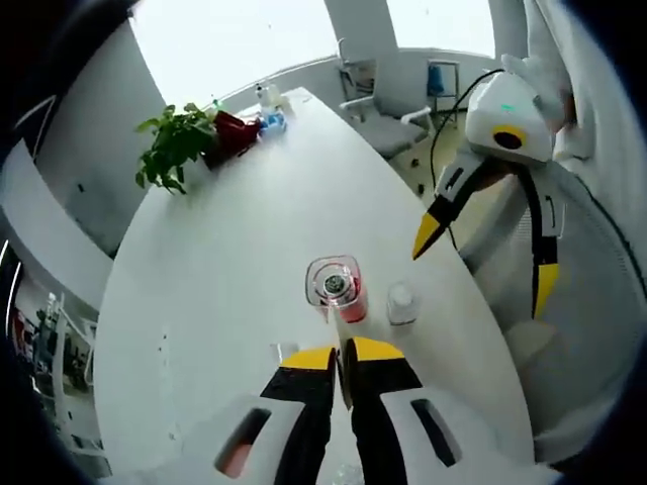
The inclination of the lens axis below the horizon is 51°.
